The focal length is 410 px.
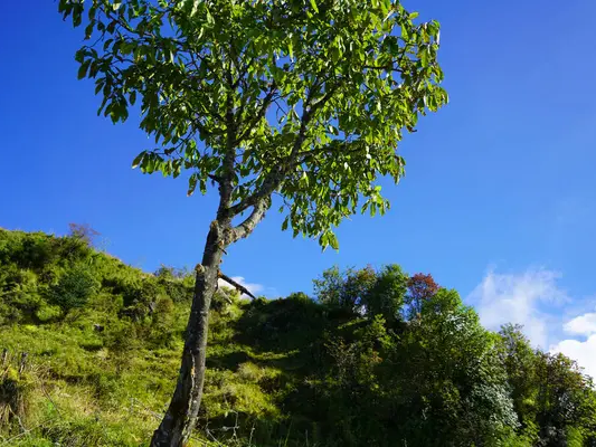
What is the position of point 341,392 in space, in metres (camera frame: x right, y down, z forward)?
(1.39, 5.40, 13.20)

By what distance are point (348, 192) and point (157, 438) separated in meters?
3.41

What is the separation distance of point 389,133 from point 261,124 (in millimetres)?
1691

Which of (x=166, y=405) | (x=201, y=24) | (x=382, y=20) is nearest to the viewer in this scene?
(x=201, y=24)

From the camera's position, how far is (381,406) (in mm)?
12350

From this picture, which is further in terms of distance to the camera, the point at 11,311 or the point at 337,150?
the point at 11,311

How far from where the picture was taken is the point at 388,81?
4561 mm

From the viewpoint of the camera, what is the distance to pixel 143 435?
5.77 meters

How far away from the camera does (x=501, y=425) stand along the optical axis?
10.5 metres

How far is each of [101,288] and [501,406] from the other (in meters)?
16.0

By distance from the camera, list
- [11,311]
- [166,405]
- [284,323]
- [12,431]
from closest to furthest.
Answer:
[12,431]
[166,405]
[11,311]
[284,323]

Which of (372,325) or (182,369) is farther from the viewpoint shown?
(372,325)

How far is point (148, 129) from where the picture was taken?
387 cm

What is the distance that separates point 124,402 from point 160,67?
25.6ft

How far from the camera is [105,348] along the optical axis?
45.6 ft

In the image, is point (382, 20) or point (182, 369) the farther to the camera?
point (382, 20)

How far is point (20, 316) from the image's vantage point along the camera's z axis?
14.0m

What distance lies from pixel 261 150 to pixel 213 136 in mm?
696

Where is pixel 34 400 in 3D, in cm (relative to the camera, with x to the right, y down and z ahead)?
(-364, 245, 558)

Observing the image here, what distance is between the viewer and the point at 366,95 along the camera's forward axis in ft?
13.6

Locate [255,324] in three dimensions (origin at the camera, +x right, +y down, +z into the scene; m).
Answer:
(-2.02, 4.81, 19.54)

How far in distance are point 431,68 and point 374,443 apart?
10444 mm

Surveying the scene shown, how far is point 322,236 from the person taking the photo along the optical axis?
575cm
